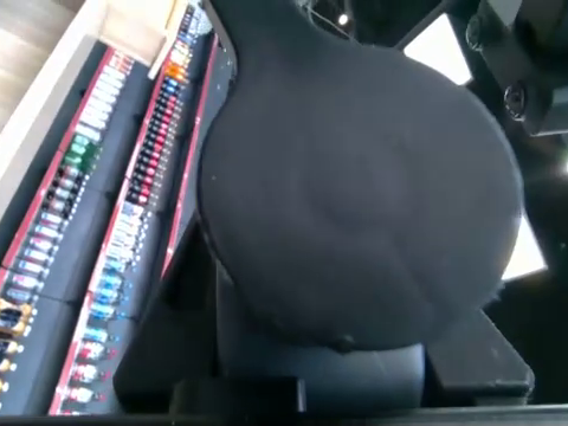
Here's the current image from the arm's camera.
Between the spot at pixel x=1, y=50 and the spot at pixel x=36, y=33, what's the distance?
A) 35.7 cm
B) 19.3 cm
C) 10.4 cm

C) 10.4 cm

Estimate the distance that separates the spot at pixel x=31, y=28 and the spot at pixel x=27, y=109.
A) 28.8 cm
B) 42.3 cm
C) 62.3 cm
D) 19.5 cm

B) 42.3 cm

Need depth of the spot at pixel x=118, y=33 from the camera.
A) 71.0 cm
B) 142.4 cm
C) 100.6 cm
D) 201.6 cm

C) 100.6 cm

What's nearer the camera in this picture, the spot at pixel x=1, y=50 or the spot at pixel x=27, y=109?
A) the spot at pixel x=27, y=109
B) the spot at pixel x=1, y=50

A) the spot at pixel x=27, y=109

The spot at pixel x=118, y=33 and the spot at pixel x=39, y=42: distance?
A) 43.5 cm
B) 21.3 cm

B) 21.3 cm

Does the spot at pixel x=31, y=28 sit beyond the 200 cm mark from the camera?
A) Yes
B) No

B) No

